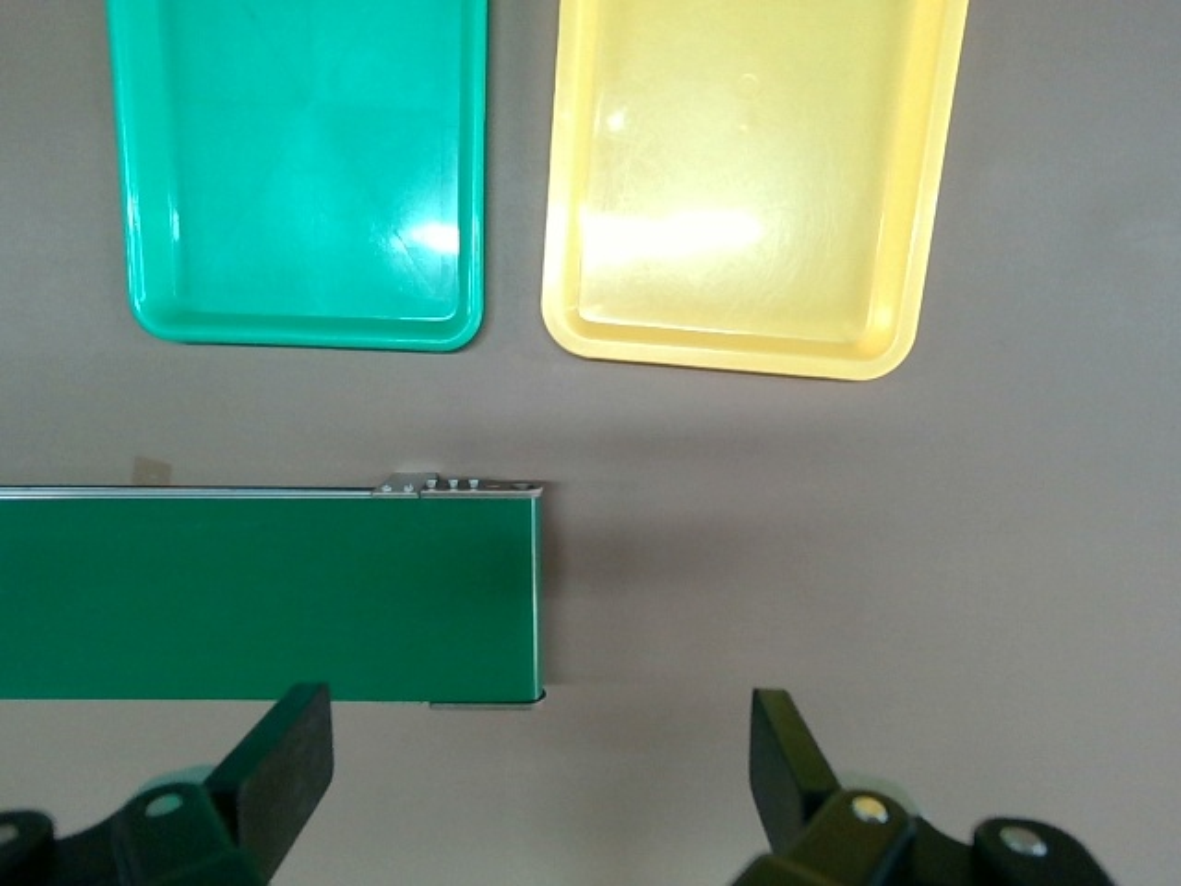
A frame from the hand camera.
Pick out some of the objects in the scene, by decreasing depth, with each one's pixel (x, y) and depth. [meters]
- green plastic tray: [296, 172], 0.513 m
- yellow plastic tray: [744, 185], 0.512 m
- green plastic tray: [397, 595], 0.494 m

